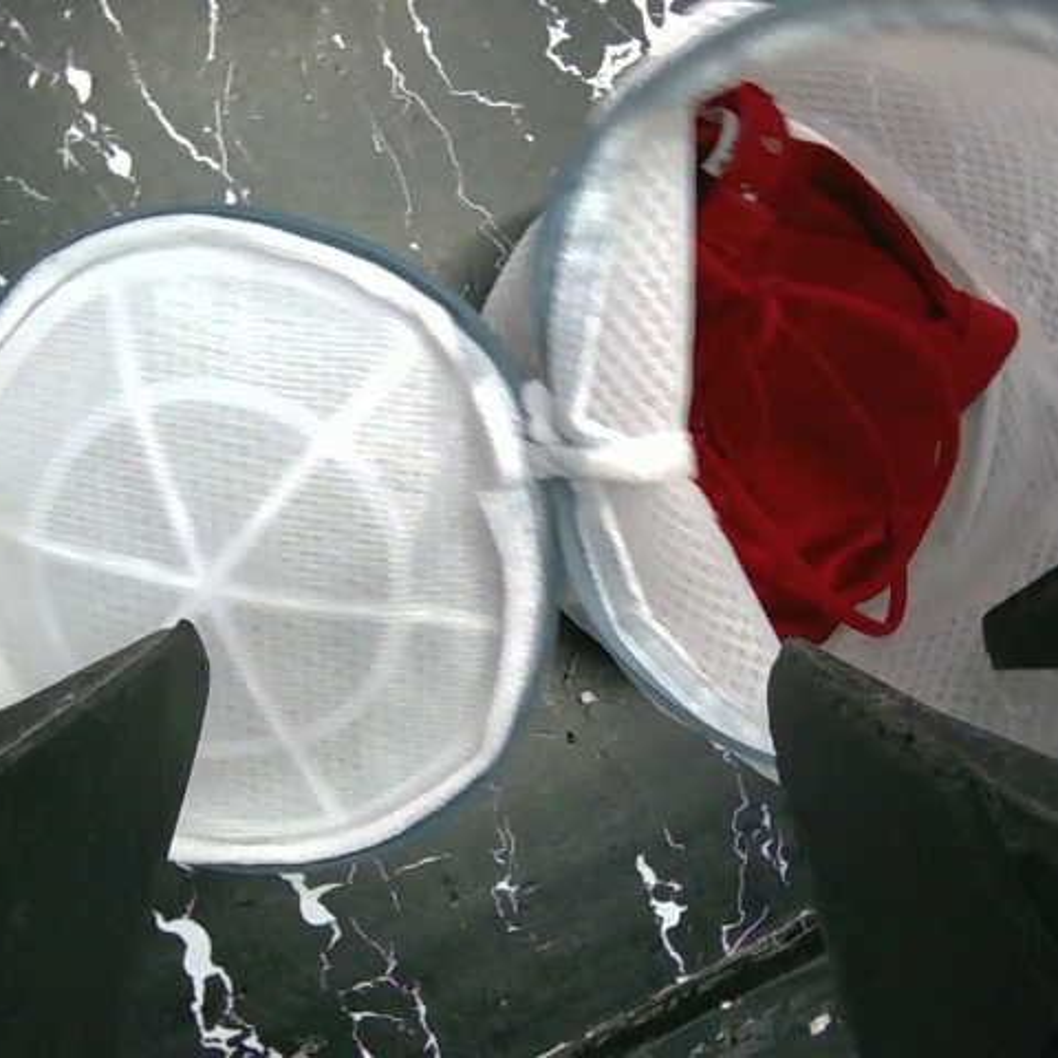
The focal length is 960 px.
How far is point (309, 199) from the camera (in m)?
0.261
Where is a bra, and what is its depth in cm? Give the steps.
Position in the image: (834, 397)
Edge pixels: (850, 627), (857, 171)
Size in the image = √((857 - 850)² + (627 - 171)²) = 456 px
True size ≈ 11.6 cm
Distance from the camera = focal length · true size / size in the image = 960 · 11.6 / 456 = 24.4 cm
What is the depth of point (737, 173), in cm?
22.1
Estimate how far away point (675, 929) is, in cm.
29.5
